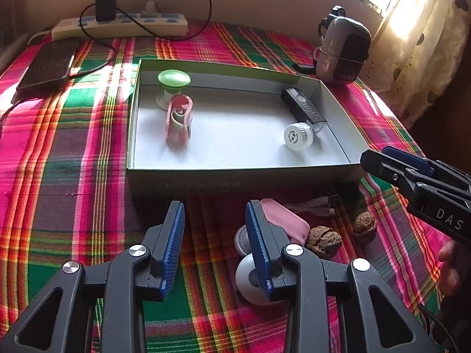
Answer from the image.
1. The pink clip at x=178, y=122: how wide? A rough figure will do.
1 inch
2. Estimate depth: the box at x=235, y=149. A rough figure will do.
8 inches
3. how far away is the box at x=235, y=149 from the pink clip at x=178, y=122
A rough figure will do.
2 inches
